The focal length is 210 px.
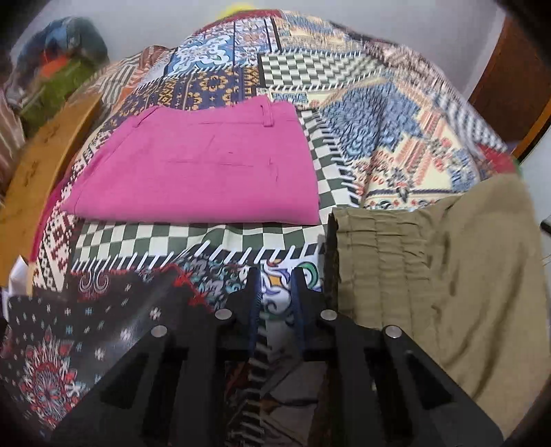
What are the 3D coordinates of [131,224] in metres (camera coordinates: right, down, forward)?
(-0.118, 0.002, 0.143)

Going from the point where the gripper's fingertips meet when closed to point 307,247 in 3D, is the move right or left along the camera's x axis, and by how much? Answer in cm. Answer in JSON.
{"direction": "right", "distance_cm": 2.1}

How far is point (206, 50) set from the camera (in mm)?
286

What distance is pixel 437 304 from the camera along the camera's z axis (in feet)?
0.268

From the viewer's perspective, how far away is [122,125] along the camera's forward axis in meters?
0.196

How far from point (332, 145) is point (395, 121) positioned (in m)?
0.071

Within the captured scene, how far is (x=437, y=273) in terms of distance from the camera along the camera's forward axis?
92 millimetres

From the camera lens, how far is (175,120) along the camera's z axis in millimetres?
198

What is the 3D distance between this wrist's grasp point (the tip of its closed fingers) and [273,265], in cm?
0.8

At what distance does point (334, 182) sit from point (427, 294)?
118 millimetres

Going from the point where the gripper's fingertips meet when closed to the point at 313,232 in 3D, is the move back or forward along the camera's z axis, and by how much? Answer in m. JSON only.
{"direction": "forward", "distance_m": 0.021}

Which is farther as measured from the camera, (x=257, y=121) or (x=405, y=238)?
(x=257, y=121)

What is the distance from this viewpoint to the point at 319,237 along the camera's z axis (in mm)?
148

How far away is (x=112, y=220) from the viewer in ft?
0.464

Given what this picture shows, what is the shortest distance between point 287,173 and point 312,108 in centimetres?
15.1

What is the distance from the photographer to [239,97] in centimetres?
25.4

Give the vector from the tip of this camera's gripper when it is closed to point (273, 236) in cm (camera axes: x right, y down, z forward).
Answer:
(-0.2, -2.4, 2.1)

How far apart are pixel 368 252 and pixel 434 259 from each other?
4.5 cm

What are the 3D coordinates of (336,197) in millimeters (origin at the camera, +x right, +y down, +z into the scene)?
(49, -20, 166)

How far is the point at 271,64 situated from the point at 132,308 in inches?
14.82

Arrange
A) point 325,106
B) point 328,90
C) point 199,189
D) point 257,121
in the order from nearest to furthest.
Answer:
point 199,189 < point 257,121 < point 325,106 < point 328,90

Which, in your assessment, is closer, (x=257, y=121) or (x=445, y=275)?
(x=445, y=275)

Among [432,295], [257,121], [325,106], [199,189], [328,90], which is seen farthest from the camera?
[328,90]

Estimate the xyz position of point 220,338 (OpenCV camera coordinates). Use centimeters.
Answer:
(-2.0, 4.1, 6.5)

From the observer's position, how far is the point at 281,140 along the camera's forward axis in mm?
186

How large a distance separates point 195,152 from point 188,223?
0.219 ft

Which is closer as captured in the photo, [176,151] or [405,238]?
[405,238]
